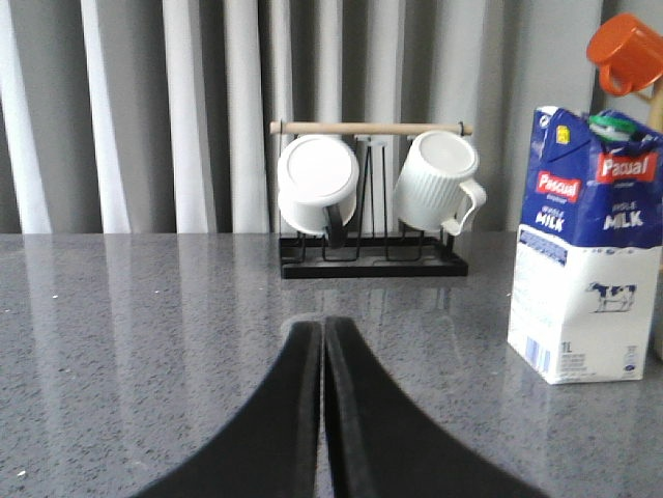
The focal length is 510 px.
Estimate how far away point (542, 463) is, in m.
0.303
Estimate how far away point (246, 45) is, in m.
0.709
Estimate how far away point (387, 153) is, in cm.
72.7
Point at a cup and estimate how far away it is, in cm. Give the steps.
Location: (433, 184)
Edges: (426, 230), (461, 138)
Apparent span = sqrt((461 - 426)**2 + (230 - 138)**2) = 98 px
Real span ~ 11.4 cm
Distance from the camera = focal length * real span / apparent span = 510 * 11.4 / 98 = 59.3 cm
